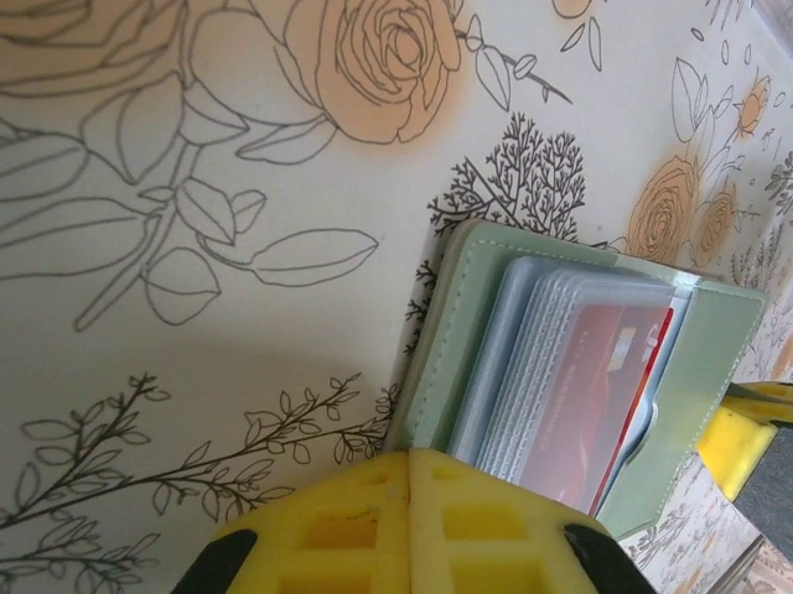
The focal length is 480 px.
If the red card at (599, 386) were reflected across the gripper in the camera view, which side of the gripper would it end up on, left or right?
Left.
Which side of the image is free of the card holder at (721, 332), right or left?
Left.
